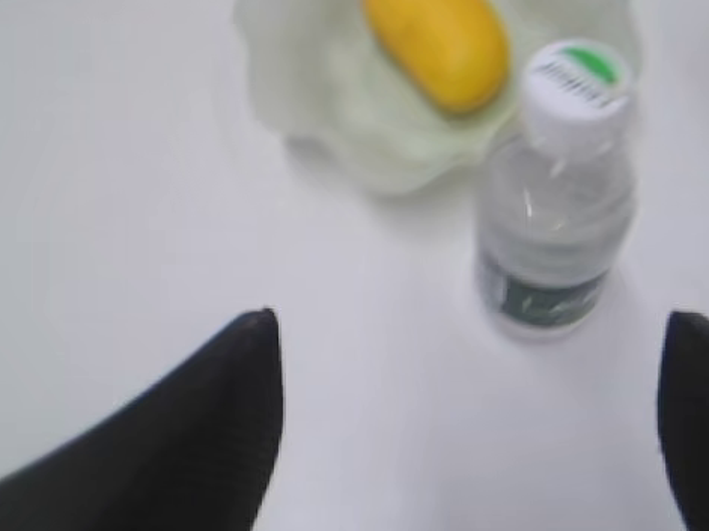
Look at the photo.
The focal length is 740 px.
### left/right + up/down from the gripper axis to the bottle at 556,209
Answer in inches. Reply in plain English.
You'd move 1.3 in to the right and 1.1 in down.

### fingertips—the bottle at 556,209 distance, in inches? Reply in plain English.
Around 5.4 in, I'd say.

